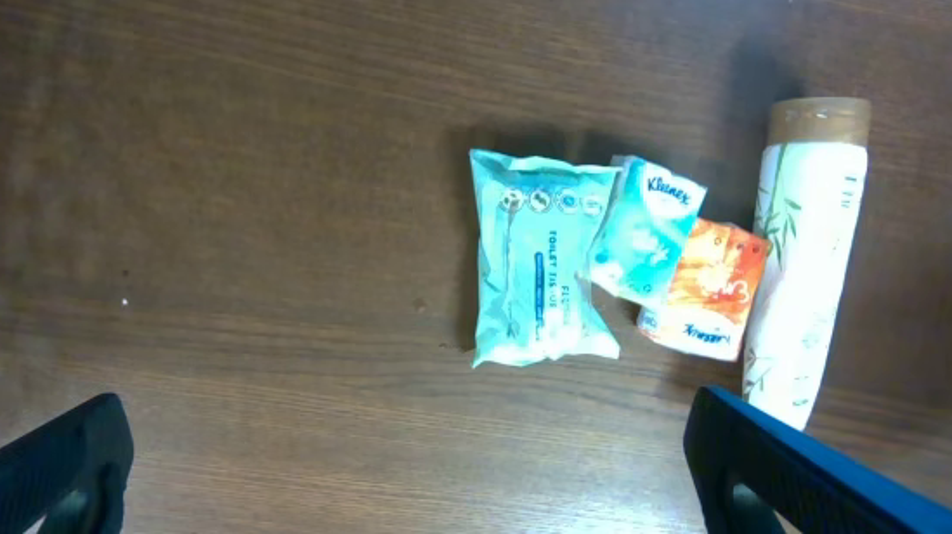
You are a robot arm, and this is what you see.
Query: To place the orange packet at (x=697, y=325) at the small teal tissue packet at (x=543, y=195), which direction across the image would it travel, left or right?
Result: Left
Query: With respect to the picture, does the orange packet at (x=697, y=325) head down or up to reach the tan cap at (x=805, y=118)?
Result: Up
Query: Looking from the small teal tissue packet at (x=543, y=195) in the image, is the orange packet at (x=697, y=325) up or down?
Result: Down
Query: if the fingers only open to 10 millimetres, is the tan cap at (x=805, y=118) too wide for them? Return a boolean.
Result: True
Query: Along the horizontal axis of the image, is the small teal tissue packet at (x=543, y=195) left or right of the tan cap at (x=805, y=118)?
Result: Left
